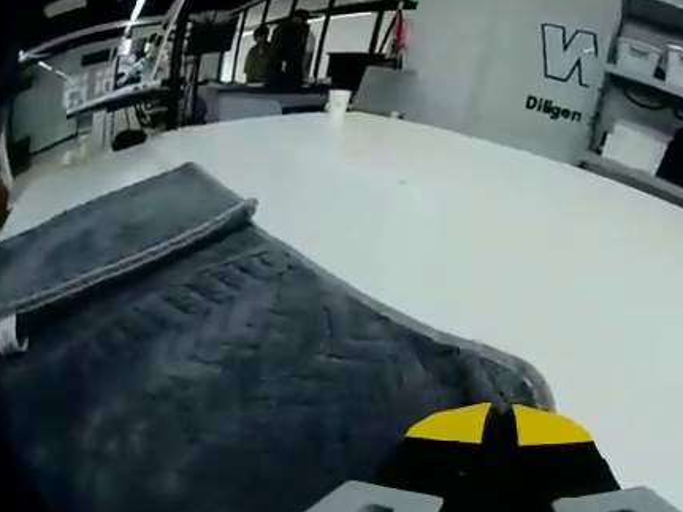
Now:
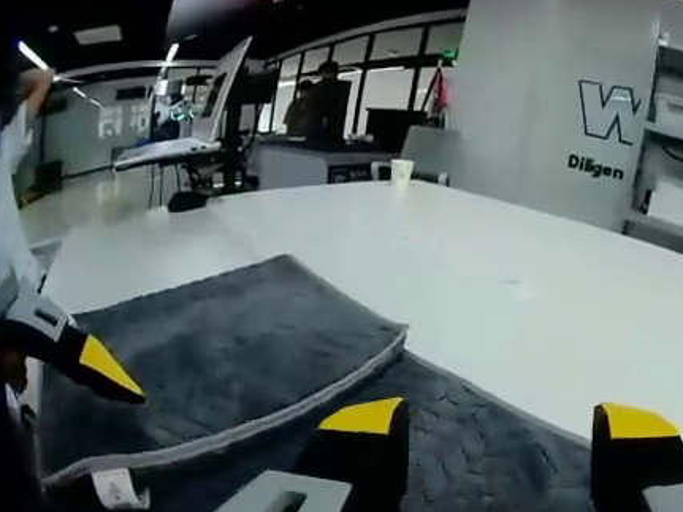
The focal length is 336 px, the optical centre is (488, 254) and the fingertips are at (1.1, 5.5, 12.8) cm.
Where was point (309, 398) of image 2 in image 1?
[146, 251]
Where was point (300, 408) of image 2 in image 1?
[137, 259]
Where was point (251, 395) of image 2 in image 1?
[114, 259]
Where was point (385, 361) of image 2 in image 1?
[222, 227]
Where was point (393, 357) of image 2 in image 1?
[233, 225]
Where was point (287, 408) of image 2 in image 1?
[126, 257]
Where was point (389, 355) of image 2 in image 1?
[226, 221]
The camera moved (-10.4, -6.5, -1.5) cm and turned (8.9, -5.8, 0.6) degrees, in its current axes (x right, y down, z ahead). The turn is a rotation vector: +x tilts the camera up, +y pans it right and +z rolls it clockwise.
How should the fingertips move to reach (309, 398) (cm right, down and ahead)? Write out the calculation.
Same point in image 1: (146, 251)
Lens distortion: too large to triangulate
Depth ≈ 16.8 cm
Right of the camera ≈ -10.8 cm
Down from the camera ≈ 8.7 cm
From the fingertips = (right, down, depth) - fingertips = (-10.8, 8.7, 16.8) - (1.1, 5.5, 12.8) = (-11.9, 3.2, 4.0) cm
Between the fingers? no
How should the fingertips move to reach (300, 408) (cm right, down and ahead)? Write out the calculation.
Same point in image 1: (137, 259)
Lens distortion: too large to triangulate
Depth ≈ 16.0 cm
Right of the camera ≈ -11.1 cm
Down from the camera ≈ 9.1 cm
From the fingertips = (right, down, depth) - fingertips = (-11.1, 9.1, 16.0) - (1.1, 5.5, 12.8) = (-12.2, 3.6, 3.2) cm
Between the fingers? no
